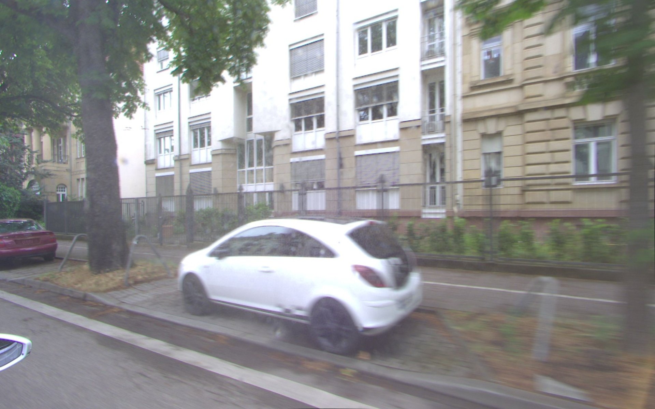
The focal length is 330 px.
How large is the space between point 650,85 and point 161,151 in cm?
2603

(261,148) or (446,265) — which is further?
(261,148)

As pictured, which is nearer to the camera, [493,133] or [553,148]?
[553,148]

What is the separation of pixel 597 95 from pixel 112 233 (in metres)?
8.61

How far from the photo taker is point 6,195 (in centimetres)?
2290

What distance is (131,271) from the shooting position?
7242 mm

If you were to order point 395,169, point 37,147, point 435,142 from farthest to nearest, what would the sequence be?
1. point 37,147
2. point 395,169
3. point 435,142

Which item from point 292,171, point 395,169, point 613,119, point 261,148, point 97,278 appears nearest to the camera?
point 97,278

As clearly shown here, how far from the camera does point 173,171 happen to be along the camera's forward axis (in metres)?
22.7

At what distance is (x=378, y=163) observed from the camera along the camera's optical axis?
590 inches

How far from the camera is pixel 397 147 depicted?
47.5 ft

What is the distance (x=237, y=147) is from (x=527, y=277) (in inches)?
682

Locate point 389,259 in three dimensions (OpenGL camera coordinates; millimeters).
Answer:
(712, -542, -3877)

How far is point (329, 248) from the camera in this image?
12.7 ft

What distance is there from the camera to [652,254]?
2.67 metres

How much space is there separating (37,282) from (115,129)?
369cm

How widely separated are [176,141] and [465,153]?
60.0ft

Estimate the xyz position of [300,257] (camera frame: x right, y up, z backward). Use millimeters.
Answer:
(-337, -547, -4035)

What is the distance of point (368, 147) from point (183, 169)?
13.3 m

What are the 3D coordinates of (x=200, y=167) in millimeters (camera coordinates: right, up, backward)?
(-8109, 2668, -21263)

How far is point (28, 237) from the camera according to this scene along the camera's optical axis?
1007 cm

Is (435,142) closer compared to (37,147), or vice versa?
(435,142)

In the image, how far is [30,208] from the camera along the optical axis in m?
28.1
